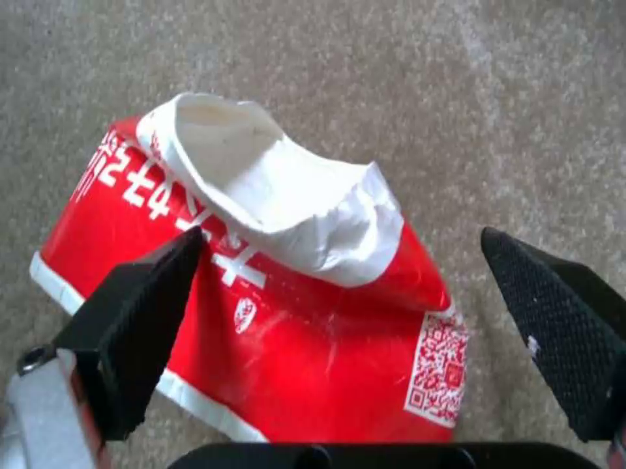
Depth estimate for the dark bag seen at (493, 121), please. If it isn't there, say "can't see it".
can't see it
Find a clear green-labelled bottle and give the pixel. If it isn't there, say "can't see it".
can't see it
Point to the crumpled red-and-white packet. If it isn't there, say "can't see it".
(273, 312)
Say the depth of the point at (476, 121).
17.3 cm
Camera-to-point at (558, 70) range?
18.6 cm
